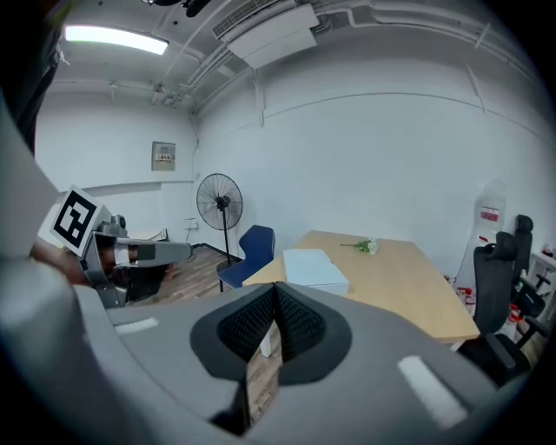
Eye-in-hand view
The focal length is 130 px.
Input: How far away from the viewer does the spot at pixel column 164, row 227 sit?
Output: 2390 mm.
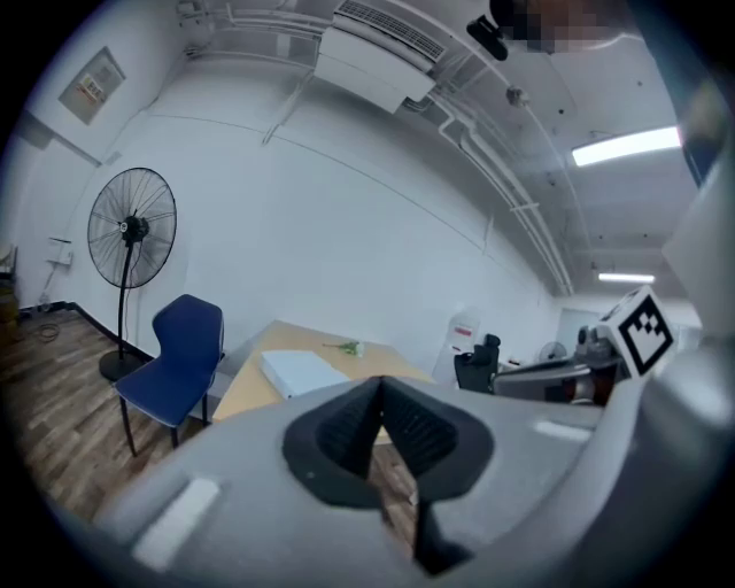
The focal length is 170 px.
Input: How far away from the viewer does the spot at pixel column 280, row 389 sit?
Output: 509 mm.
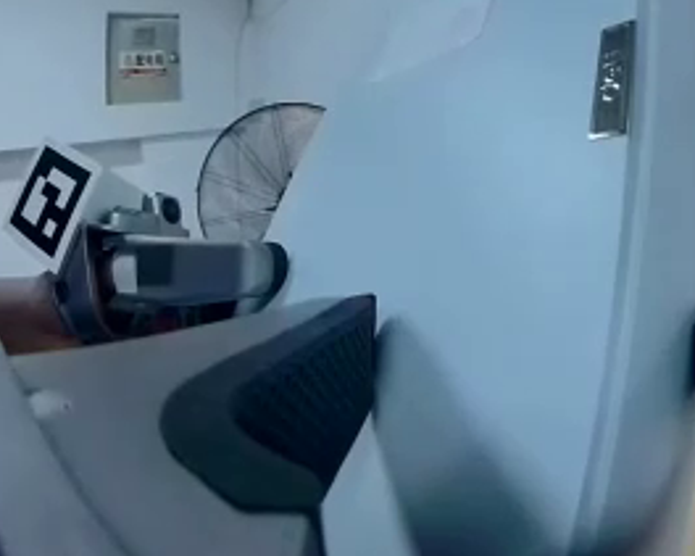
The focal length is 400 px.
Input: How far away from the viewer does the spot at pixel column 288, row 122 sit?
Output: 1708 mm.
